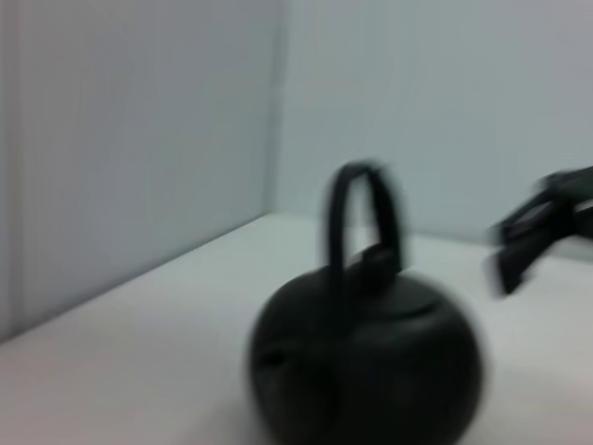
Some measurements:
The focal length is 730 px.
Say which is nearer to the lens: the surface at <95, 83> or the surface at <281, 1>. surface at <95, 83>
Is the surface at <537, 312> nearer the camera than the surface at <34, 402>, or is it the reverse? surface at <34, 402>
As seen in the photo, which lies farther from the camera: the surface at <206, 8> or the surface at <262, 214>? surface at <262, 214>
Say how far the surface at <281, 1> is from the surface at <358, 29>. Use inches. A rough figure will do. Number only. 4
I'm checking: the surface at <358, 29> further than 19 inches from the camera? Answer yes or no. yes
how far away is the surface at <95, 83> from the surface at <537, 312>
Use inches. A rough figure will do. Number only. 14
